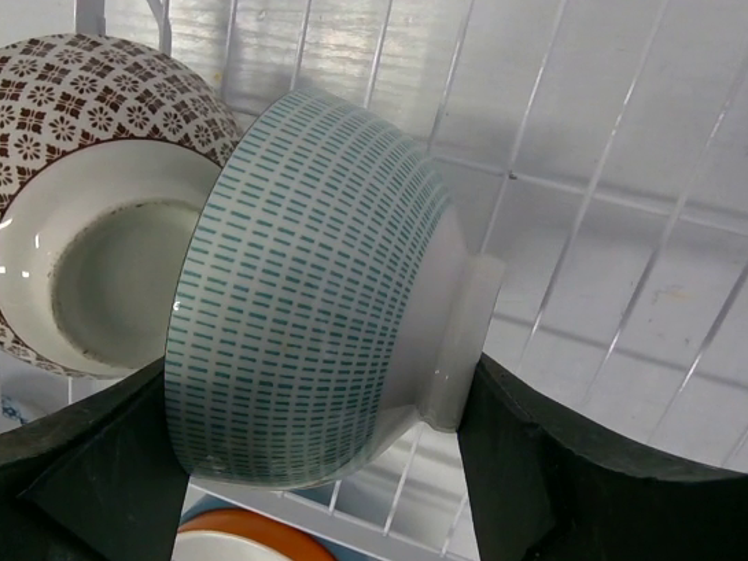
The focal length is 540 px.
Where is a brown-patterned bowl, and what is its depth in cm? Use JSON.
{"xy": [56, 176], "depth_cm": 13.3}
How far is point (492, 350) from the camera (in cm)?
24.8
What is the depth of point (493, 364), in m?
0.13
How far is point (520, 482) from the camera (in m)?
0.09
